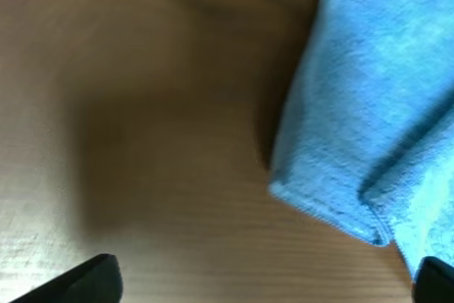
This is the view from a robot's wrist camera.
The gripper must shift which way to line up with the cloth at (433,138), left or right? right
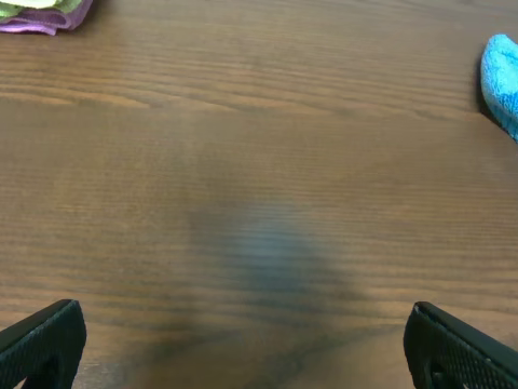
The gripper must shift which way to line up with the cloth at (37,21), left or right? left
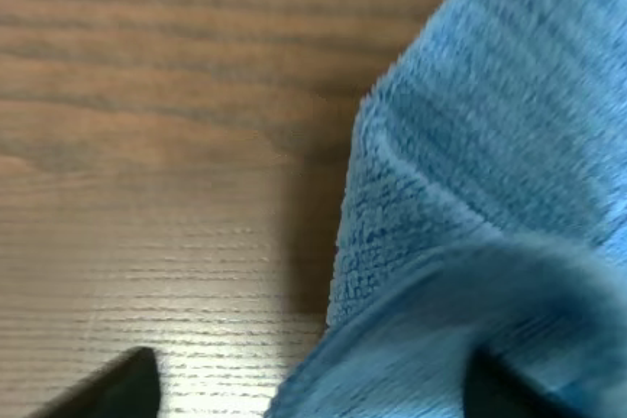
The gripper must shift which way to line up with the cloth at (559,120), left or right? right
